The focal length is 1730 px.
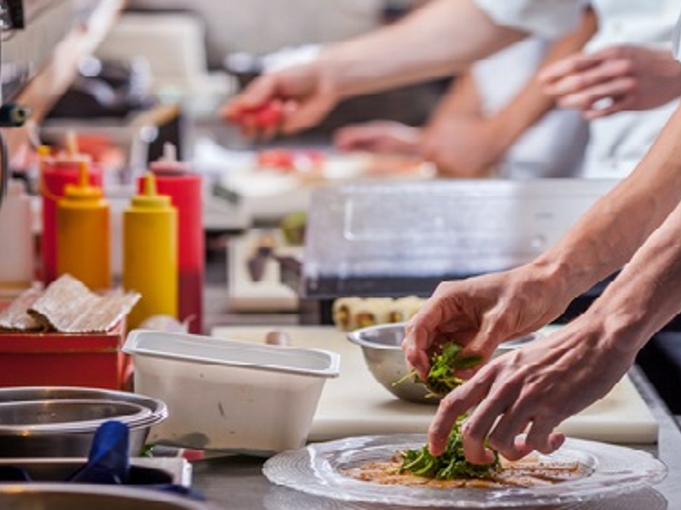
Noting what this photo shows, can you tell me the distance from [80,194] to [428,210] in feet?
2.81

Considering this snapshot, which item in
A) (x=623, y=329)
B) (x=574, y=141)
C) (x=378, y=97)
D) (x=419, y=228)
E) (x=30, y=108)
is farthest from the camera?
(x=378, y=97)

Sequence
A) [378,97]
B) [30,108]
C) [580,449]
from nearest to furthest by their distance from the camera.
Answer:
[580,449], [30,108], [378,97]

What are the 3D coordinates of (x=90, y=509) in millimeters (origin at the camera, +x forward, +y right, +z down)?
(1297, -188, 191)

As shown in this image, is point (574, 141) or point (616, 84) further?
point (574, 141)

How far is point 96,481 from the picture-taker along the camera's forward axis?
143 centimetres

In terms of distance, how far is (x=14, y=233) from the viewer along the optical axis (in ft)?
9.93

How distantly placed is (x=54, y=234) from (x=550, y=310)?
1.06 meters

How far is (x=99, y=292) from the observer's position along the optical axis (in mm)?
2722

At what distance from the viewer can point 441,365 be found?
7.03ft

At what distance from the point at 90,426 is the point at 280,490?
0.33 meters

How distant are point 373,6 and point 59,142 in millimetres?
4449

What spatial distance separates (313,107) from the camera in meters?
4.89

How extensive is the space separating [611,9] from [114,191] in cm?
150

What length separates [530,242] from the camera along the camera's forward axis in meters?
3.26

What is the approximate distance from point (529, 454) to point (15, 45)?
944mm

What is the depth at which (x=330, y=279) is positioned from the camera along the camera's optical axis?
3.13 meters

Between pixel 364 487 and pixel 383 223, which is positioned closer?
pixel 364 487

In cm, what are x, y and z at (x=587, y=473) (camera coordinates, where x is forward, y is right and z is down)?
(198, 28, 25)

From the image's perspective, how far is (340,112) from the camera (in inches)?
326

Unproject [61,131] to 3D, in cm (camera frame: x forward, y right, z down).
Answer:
(520, -84, -37)

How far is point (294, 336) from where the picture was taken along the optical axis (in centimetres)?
298

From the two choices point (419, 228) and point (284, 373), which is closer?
point (284, 373)
